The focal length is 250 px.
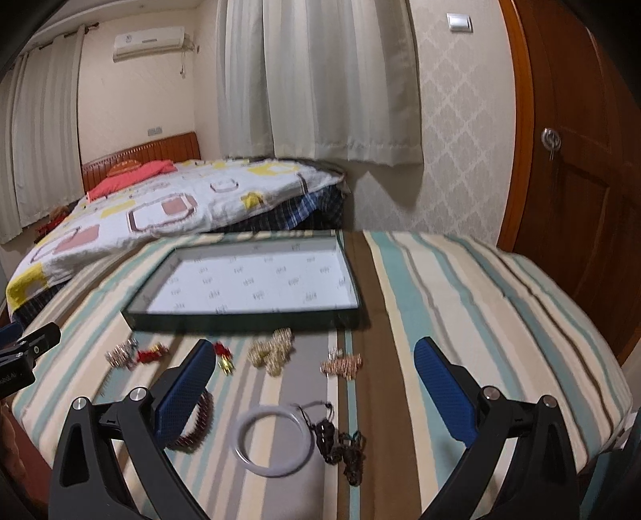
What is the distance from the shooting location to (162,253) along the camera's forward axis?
504 mm

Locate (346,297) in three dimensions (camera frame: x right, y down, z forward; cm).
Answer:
(4.7, 3.3, 34.3)

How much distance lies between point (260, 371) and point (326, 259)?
24.8cm

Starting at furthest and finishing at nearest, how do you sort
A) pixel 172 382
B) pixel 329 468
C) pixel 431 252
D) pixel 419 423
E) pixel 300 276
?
pixel 431 252 → pixel 300 276 → pixel 419 423 → pixel 329 468 → pixel 172 382

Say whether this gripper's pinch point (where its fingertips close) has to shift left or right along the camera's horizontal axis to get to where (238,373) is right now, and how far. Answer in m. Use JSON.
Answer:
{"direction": "left", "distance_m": 0.080}

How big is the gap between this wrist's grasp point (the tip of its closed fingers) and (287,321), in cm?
16.0

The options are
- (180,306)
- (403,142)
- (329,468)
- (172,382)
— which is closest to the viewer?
(172,382)

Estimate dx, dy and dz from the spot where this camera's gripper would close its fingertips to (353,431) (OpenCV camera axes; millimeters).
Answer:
(35, 101, 51)

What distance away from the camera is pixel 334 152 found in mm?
953

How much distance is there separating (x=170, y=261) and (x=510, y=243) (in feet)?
3.21

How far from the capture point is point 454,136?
2.083 ft

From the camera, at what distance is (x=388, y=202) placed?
3.166 feet

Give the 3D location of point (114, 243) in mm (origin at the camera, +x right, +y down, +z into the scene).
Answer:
(-600, -94, 559)

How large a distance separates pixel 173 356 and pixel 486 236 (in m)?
0.93

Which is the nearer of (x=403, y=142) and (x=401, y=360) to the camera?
(x=401, y=360)

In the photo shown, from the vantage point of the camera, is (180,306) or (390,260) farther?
(390,260)

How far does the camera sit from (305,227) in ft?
3.32

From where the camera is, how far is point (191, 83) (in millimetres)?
1910

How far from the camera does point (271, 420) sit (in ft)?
0.64

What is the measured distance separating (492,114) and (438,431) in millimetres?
858

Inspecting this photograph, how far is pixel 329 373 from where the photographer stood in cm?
23.8

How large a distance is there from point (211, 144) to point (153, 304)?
7.852 ft

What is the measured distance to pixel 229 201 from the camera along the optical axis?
0.82 metres

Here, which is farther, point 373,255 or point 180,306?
point 373,255

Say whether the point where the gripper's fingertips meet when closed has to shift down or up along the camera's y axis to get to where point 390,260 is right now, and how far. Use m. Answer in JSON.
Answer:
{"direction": "up", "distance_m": 0.062}

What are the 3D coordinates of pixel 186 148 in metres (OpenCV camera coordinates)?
(-1.408, -1.408, 2.205)

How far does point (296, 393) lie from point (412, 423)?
115 mm
